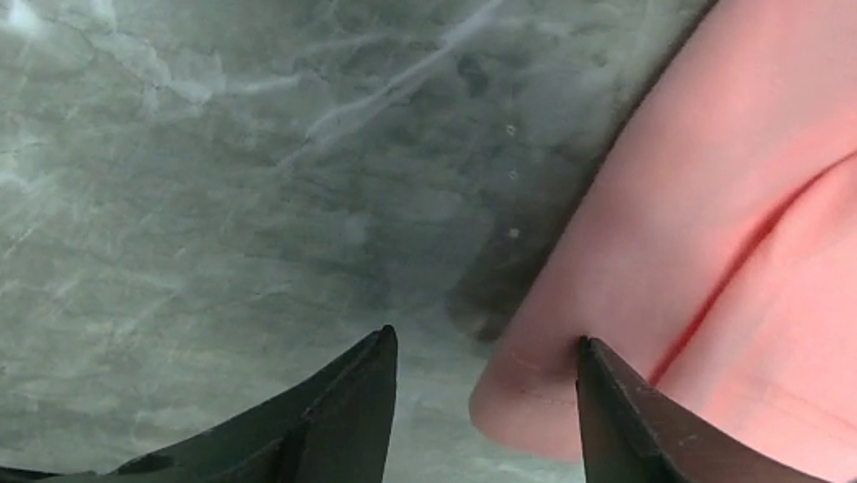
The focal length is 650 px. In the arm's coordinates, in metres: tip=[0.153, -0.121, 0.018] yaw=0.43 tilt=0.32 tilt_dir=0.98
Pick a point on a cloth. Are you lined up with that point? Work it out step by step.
Cloth: pixel (804, 240)
Going straight down, the gripper lands at: (472, 307)
Offset right in the image ≈ 0.078 m
Offset up in the image ≈ 0.016 m
Image right, in the arm's axes = (cos(yaw), sin(yaw)) = (cos(0.43), sin(0.43)) = (0.909, 0.417)
Image up, in the arm's axes = (-sin(yaw), cos(yaw)) = (-0.417, 0.909)
Move = offset right × image right + offset up × image up = 0.078 × (0.909, 0.417) + 0.016 × (-0.417, 0.909) = (0.064, 0.047) m
Goal = tip + move = (0.153, -0.121) + (0.064, 0.047) = (0.217, -0.074) m
Length of the move = √(0.064² + 0.047²) = 0.079 m
Lined up (within 0.02 m)? 0.079 ≥ 0.02, so no
